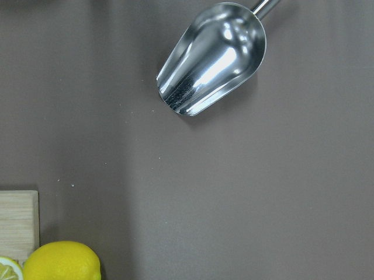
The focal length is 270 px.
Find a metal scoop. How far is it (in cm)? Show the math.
Location: (214, 56)
Endpoints: (190, 25), (251, 75)
Apparent span = √((251 - 190)² + (75 - 25)²) = 79 px
Real span ≈ 9.7 cm
Depth = focal length × real span / apparent span = 270 × 9.7 / 79 = 33.2 cm
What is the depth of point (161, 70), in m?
0.34
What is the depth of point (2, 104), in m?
0.35
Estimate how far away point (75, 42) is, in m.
0.35
